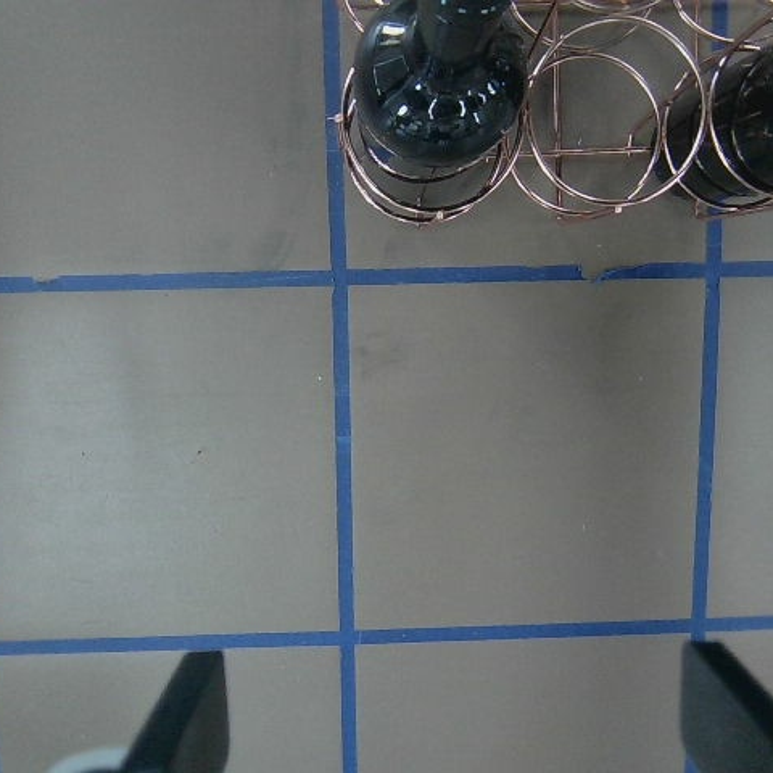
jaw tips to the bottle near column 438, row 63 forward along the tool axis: 11.8 centimetres
